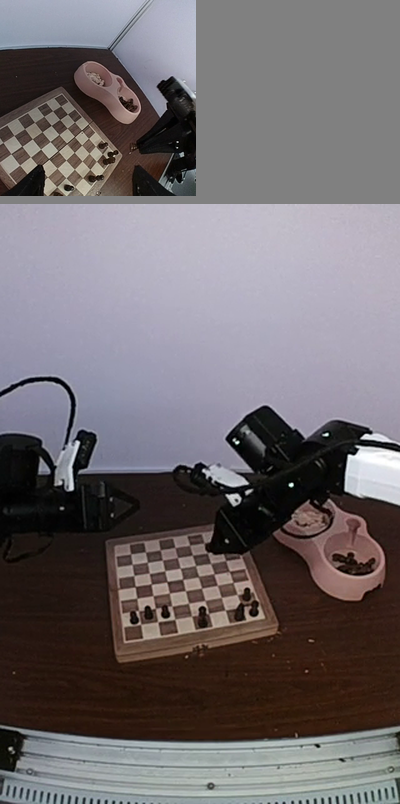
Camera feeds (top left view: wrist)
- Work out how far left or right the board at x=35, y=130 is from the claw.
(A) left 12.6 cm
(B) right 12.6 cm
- (A)
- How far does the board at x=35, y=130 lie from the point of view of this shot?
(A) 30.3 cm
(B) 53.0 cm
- (A)
